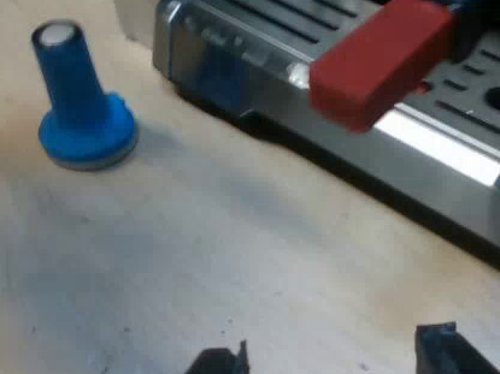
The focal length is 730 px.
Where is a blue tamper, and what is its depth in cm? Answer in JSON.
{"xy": [84, 107], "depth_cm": 38.3}
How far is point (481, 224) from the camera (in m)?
0.33
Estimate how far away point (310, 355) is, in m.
0.32
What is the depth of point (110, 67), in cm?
46.0
